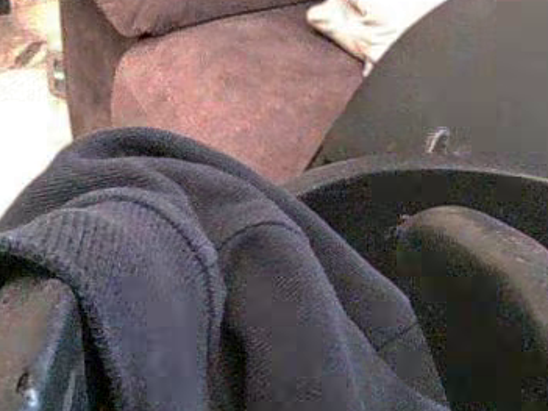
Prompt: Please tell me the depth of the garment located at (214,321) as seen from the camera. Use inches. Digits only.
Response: 4.6

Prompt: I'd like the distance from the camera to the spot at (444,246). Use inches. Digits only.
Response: 3.8

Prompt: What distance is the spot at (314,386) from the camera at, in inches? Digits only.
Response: 4.8

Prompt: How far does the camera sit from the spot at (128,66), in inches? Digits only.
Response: 34.4

